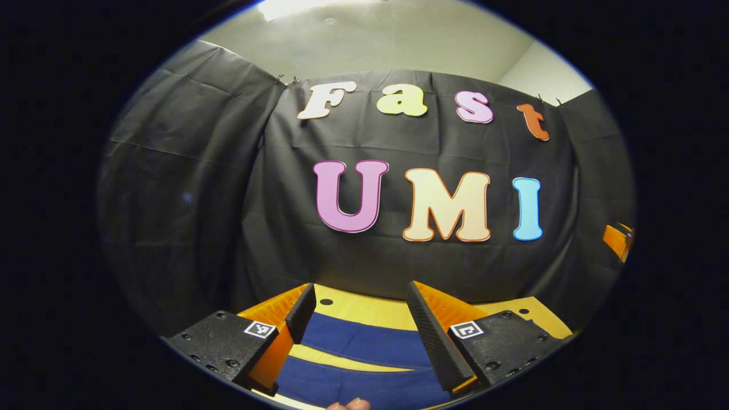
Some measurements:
The range from the camera to the table seen at x=364, y=305 is 64.4 centimetres.
A string stretched from the table seen at x=364, y=305 to the spot at x=233, y=224 would measure 73.9 centimetres.
Subtracting the depth of the spot at x=470, y=164 from that of the spot at x=233, y=224 gives 17.0 centimetres.
From the viewpoint of this photo, the spot at x=465, y=93 is 56.0 centimetres away.
The photo places the spot at x=436, y=277 at a depth of 57.9 centimetres.
Between the spot at x=449, y=158 and the spot at x=338, y=271, the one that comes first in depth is the spot at x=449, y=158.
Along the camera's viewing axis, the spot at x=404, y=99 is 63.5 centimetres out.
